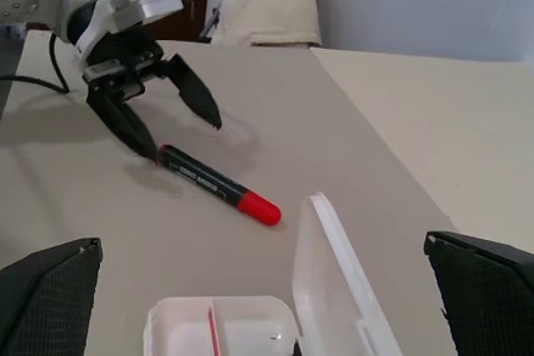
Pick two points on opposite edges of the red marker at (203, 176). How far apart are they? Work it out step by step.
Physical size ≈ 11.5 cm
Endpoints: (160, 151), (279, 220)
Apparent size = √((279 − 160)² + (220 − 151)²) = 138 px
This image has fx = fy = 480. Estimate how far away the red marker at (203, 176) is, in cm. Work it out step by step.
Depth = focal length × physical size ÷ apparent size = 480 × 11.5 ÷ 138 = 40.0 cm
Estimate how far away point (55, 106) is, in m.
0.466
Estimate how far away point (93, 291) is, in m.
0.098
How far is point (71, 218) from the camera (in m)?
0.352
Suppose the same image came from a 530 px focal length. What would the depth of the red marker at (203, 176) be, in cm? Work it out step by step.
Depth = focal length × physical size ÷ apparent size = 530 × 11.5 ÷ 138 = 44.2 cm
